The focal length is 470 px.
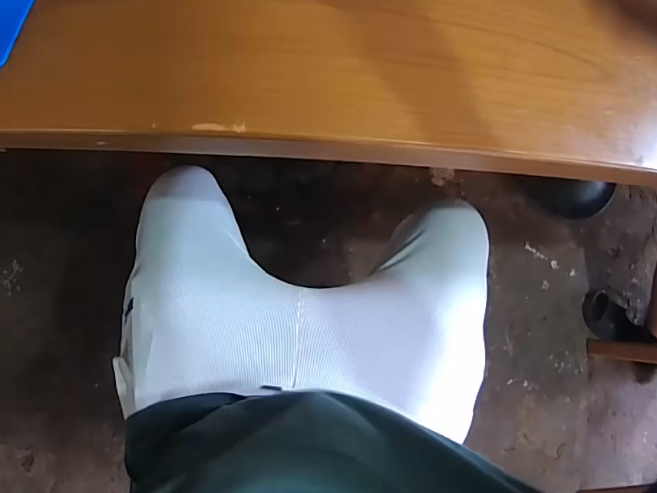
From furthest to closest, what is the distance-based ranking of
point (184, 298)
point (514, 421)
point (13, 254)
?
point (514, 421)
point (13, 254)
point (184, 298)

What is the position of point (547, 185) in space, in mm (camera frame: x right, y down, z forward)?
(658, -166, 1302)

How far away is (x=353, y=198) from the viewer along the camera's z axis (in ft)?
3.99

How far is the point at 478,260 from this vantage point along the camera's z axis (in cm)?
66.6

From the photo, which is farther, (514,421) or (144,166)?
(514,421)

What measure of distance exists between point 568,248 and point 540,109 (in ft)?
3.27

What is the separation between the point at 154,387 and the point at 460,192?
0.99m

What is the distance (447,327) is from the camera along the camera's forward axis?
58.3 cm

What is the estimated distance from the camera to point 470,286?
63.6cm

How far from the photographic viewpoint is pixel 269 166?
1.13m

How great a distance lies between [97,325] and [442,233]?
0.82 m

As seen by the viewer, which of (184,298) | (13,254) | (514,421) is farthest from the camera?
(514,421)

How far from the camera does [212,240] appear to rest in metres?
0.63

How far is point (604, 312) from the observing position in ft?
4.09

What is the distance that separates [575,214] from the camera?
4.302 feet

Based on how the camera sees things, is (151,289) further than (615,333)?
No

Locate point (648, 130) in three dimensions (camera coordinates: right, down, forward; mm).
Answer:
(398, -129, 470)

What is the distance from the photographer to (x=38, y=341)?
3.342 feet

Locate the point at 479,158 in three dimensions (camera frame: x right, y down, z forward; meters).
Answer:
(0.146, -0.082, 0.433)

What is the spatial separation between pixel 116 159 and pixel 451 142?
2.826 feet

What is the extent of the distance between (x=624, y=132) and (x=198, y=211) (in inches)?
22.53

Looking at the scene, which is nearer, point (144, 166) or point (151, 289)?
point (151, 289)

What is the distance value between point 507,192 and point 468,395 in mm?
827
